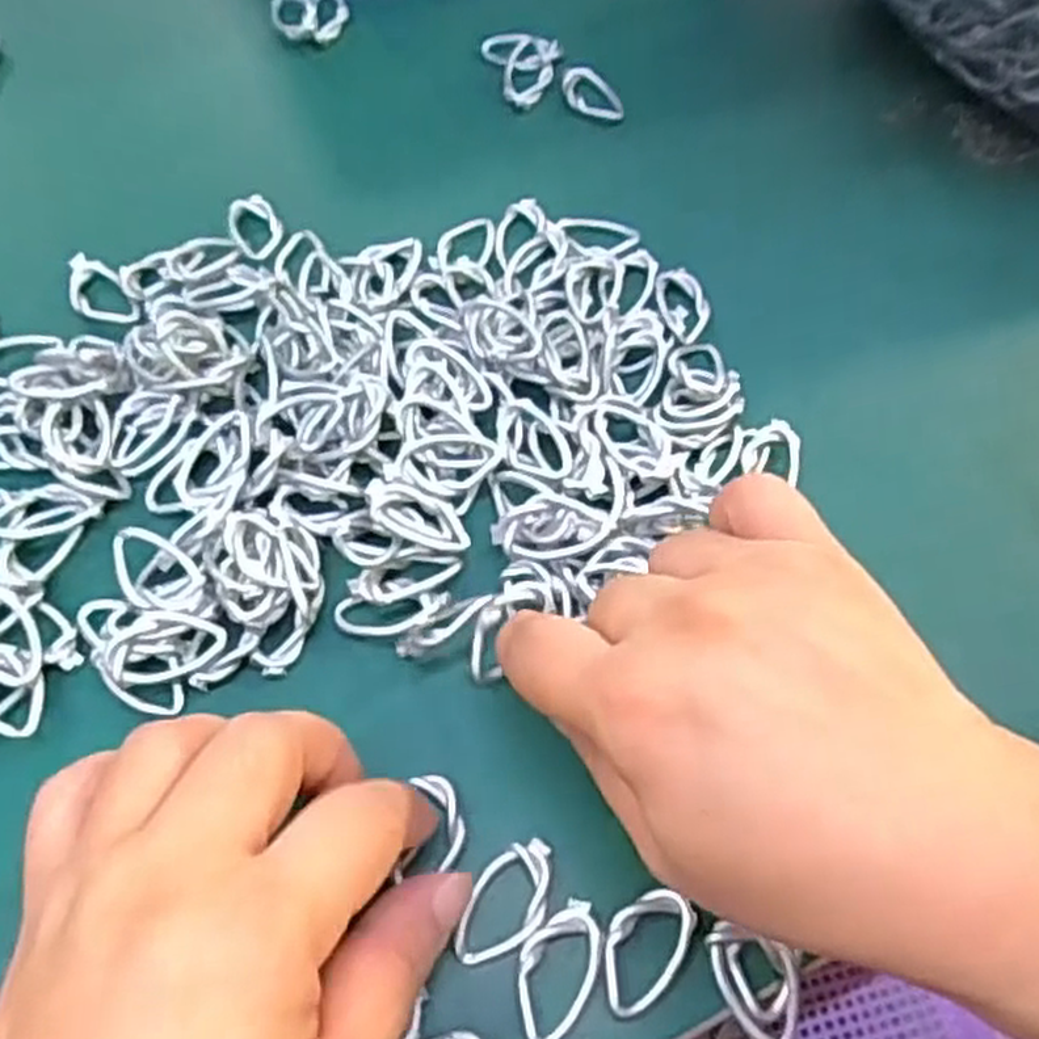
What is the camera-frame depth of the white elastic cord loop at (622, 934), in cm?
24.6
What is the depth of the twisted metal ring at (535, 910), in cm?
24.9
